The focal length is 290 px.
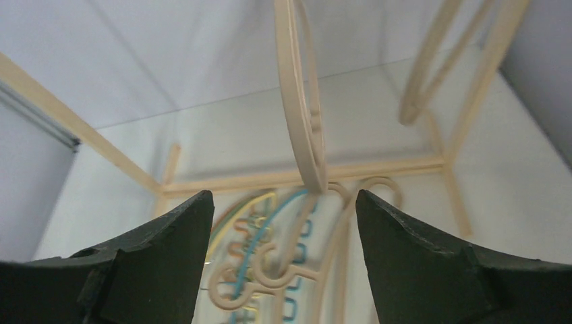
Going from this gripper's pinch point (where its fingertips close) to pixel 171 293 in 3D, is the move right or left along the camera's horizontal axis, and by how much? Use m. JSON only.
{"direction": "left", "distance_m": 0.037}

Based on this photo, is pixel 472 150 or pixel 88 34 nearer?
pixel 472 150

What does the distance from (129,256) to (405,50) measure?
773 millimetres

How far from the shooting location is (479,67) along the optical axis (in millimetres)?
344

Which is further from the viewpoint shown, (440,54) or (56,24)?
(440,54)

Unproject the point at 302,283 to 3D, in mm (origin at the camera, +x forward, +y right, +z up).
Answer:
(498, 24, -209)

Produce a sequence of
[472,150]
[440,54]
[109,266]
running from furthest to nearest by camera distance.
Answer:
[440,54]
[472,150]
[109,266]

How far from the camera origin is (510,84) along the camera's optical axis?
61.9 centimetres

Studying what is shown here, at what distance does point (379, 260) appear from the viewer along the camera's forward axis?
0.113 metres

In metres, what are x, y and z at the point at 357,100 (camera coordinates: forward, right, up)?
(0.688, 0.164, 0.146)

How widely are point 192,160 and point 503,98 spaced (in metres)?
0.703

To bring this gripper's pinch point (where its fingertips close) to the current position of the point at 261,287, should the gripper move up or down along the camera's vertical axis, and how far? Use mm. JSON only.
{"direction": "down", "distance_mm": 196}

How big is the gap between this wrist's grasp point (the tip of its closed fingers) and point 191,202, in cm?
4.8

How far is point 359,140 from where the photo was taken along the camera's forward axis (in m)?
0.629

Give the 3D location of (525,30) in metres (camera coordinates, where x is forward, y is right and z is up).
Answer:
(0.600, 0.493, 0.275)

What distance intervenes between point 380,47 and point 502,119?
1.006 ft

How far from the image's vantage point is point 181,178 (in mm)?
685

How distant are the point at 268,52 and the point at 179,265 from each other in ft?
2.143

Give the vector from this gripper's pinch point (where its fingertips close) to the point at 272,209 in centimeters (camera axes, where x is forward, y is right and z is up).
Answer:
(42.8, -3.0, -7.7)

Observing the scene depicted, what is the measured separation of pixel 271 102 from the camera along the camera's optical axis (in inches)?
29.36

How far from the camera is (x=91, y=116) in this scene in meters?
0.812

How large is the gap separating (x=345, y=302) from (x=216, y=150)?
437mm

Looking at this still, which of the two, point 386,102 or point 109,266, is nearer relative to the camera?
point 109,266

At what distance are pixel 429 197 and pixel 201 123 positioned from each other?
22.23 inches

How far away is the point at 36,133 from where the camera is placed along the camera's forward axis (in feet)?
2.605

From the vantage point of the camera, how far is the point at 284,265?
0.507m

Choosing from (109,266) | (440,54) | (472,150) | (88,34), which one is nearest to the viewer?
(109,266)
